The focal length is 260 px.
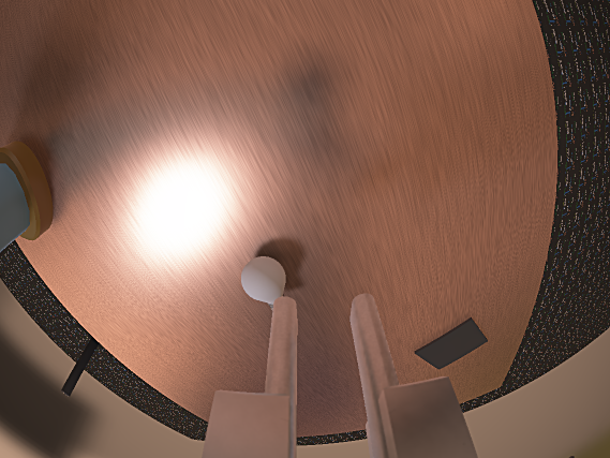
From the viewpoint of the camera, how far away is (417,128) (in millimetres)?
119

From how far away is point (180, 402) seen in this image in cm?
32.6

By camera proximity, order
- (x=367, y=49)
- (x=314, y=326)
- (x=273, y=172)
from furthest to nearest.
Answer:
(x=314, y=326) → (x=273, y=172) → (x=367, y=49)

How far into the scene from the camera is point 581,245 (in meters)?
1.265

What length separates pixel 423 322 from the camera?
7.68 inches

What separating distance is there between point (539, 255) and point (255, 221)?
0.747 feet

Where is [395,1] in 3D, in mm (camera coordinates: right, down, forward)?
(43, -106, 86)

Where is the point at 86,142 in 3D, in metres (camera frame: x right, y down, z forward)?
(-0.142, -0.055, 0.123)

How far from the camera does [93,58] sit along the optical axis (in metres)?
0.096

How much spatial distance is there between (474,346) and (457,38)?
0.271m

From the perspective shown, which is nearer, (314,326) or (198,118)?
(198,118)

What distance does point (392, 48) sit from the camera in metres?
0.099

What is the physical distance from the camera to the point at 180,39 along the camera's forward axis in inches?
3.83

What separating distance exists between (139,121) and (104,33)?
0.063 m

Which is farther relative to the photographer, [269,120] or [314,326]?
[314,326]

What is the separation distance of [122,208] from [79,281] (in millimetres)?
129

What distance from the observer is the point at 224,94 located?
0.373 ft

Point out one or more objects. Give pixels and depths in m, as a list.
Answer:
- bulb (264, 279): 0.142 m
- tile (452, 344): 0.212 m
